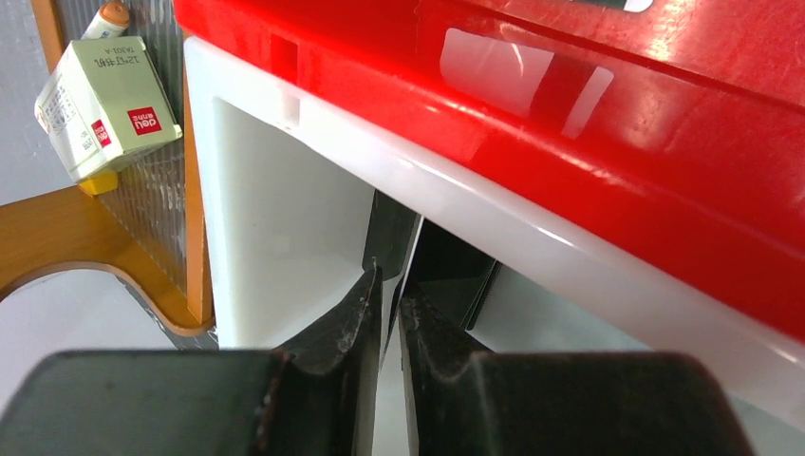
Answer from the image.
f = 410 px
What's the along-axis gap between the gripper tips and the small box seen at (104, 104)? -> roughly 9.2 centimeters
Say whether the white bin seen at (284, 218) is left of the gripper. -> yep
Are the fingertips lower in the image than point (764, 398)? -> nope
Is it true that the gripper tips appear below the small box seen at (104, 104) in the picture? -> yep
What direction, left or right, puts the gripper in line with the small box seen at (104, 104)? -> left
